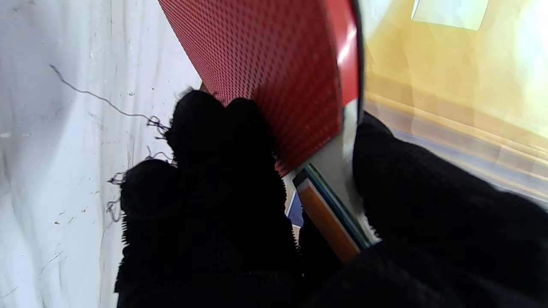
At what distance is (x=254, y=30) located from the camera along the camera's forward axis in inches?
3.05

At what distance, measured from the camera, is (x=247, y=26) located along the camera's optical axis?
0.079 meters

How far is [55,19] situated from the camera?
16.7cm

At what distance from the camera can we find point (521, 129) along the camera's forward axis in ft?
1.787

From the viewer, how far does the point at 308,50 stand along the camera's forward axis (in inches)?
2.47

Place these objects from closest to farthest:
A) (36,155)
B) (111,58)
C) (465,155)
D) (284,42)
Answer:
(284,42) < (36,155) < (111,58) < (465,155)

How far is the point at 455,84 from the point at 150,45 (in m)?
0.647

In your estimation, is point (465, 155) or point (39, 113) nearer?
point (39, 113)

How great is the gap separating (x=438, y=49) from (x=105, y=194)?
733 millimetres

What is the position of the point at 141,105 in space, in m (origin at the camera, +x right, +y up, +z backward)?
(-0.171, 0.063, -0.305)

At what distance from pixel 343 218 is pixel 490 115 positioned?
68.9cm

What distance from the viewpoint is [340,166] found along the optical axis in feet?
0.248

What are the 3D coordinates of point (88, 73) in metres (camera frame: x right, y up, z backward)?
(-0.167, 0.073, -0.210)

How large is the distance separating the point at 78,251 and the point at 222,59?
1.009 ft

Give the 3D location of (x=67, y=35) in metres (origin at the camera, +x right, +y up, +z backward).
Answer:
(-0.161, 0.093, -0.181)

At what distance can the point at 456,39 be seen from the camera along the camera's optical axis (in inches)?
22.08

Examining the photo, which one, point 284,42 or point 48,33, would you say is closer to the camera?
point 284,42

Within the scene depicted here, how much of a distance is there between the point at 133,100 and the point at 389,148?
0.303 meters

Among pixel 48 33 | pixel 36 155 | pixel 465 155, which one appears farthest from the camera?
pixel 465 155

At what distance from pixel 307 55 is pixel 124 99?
27.4 cm

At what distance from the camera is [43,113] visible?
182mm

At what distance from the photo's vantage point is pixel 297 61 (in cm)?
6.8
